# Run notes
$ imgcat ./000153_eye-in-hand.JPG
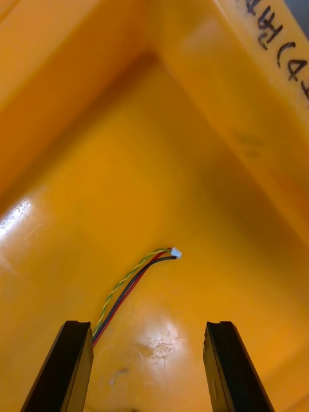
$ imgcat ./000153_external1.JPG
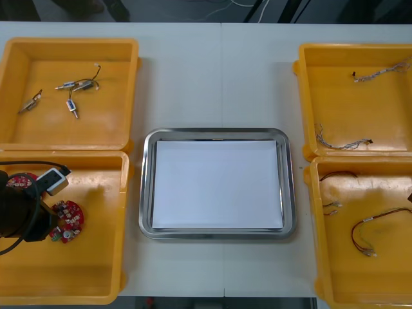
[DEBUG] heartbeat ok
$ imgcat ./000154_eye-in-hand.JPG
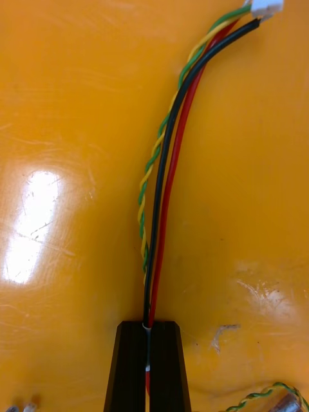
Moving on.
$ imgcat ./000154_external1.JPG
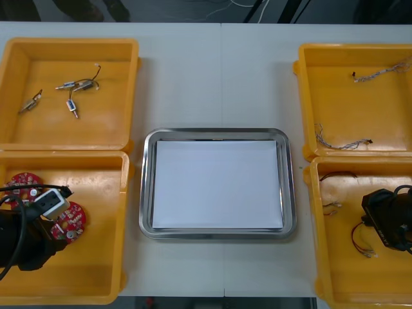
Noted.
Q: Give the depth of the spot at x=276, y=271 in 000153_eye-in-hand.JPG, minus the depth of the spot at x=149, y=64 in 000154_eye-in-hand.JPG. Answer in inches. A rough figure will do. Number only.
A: 4
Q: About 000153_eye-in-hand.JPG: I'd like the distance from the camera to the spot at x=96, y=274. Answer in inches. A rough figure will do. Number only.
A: 6
